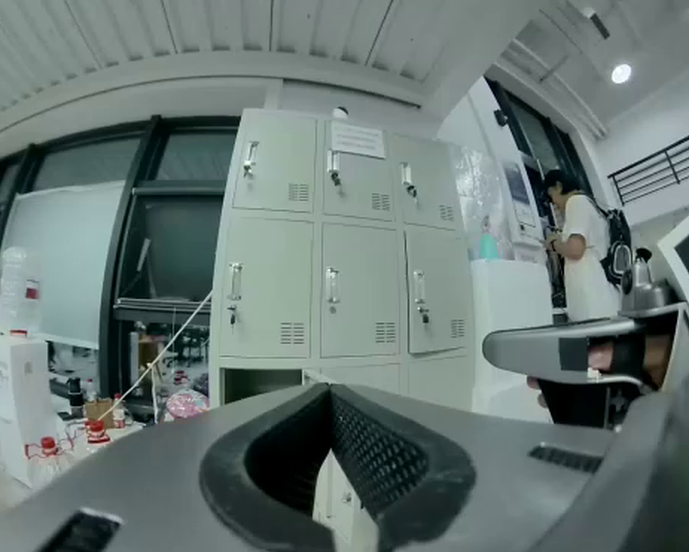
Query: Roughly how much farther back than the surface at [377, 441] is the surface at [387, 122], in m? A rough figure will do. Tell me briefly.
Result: Around 1.4 meters deeper.
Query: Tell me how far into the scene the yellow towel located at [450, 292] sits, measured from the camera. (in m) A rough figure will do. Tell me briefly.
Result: I'd need a view that shows the yellow towel, and this one doesn't.
